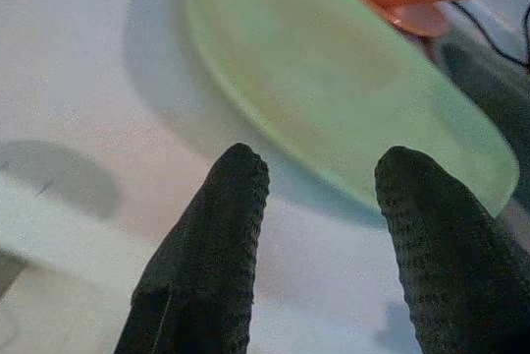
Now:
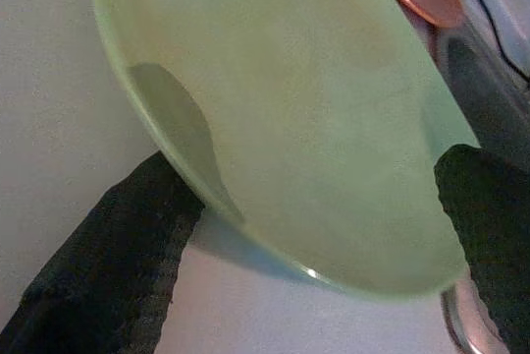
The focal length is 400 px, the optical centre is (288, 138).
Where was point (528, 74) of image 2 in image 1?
[524, 60]
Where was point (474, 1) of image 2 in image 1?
[456, 10]
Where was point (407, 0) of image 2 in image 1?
[398, 22]
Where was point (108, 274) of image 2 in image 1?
on the gripper
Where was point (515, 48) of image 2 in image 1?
[506, 41]
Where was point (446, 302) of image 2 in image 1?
hidden
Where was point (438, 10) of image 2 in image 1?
[425, 24]
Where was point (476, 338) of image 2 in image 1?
hidden
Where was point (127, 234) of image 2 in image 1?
on the gripper
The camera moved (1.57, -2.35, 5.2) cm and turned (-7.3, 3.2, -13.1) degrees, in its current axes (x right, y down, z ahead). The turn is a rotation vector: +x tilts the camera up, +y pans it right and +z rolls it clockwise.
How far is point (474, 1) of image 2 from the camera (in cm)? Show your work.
Match in image 1: (456, 10)
Lens distortion: small
With the camera's turn undone = (456, 10) rotated by (7.3, -3.2, 13.1) degrees = (468, -4)
Parallax in x = 468 - 474 = -6 px, too small to triangulate
Depth by eye ≈ 51.8 cm
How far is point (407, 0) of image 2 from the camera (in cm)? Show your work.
Match in image 1: (398, 22)
Lens distortion: small
With the camera's turn undone = (398, 22) rotated by (7.3, -3.2, 13.1) degrees = (408, -6)
Parallax in y = -6 - 0 = -6 px, too small to triangulate
Depth by eye ≈ 31.5 cm
